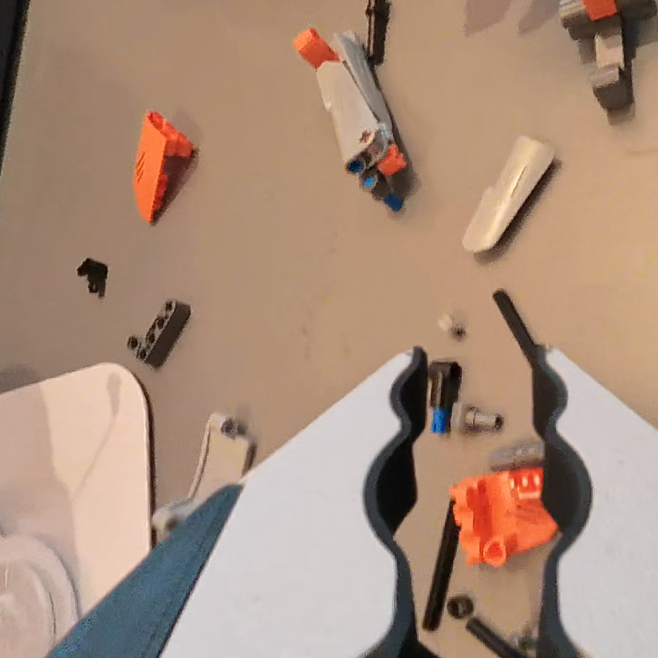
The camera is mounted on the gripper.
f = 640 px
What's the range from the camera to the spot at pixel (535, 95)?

20.9 cm

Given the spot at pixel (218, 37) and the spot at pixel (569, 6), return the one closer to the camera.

The spot at pixel (569, 6)

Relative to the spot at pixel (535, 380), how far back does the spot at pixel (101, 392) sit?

19.6 cm

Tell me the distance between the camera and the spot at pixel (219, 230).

29.2 cm

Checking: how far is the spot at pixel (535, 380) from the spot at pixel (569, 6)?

12.8 cm

